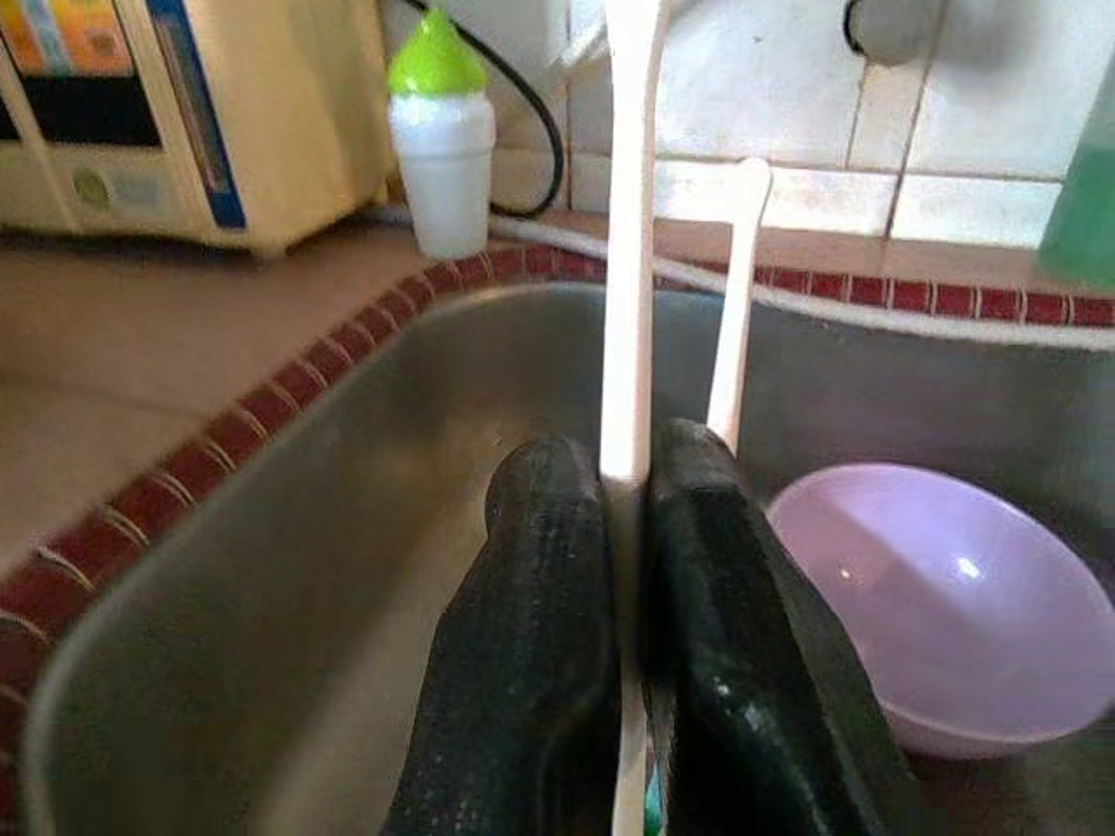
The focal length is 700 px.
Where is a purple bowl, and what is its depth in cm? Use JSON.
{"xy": [952, 601], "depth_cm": 32.5}
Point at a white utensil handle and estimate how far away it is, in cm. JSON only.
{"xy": [628, 262], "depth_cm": 8.9}
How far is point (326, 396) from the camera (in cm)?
29.5
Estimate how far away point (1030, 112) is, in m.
0.362
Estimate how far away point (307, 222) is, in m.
0.359
